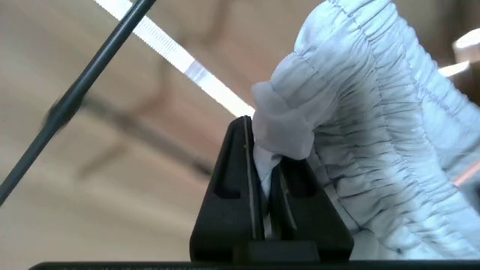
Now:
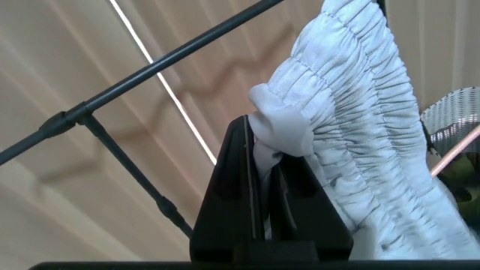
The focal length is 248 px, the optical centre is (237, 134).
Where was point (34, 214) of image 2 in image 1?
[91, 203]
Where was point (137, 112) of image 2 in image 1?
[144, 81]
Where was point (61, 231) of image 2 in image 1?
[120, 212]
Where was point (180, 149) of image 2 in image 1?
[201, 107]
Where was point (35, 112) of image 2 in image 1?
[47, 110]
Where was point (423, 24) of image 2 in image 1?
out of view
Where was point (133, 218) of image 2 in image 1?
[179, 186]
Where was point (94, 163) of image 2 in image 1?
[121, 146]
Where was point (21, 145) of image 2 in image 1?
[35, 145]
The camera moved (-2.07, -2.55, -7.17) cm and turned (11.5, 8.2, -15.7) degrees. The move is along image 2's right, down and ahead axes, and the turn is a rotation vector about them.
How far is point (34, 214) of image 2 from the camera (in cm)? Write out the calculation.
Match in image 1: (91, 203)
Lens distortion: small
Corrected for the turn = (91, 203) rotated by (-11.5, -8.2, 15.7) degrees = (2, 214)
Disparity in x = 2 - 34 = -32 px
Pixels from centre = 2 - 237 = -235 px
Depth = (focal length * move right - pixels from centre * move ahead) / disparity = (248 * (-2.07) - (-235) * (-7.17)) / (-32) = (-513.36 - 1684.95) / (-32) = -2198.31 / (-32) = 68.7 cm
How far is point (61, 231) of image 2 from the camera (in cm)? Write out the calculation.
Match in image 1: (120, 212)
Lens distortion: small
Corrected for the turn = (120, 212) rotated by (-11.5, -8.2, 15.7) degrees = (34, 233)
Disparity in x = 34 - 61 = -27 px
Pixels from centre = 34 - 237 = -203 px
Depth = (focal length * move right - pixels from centre * move ahead) / disparity = (248 * (-2.07) - (-203) * (-7.17)) / (-27) = (-513.36 - 1455.51) / (-27) = -1968.87 / (-27) = 72.9 cm
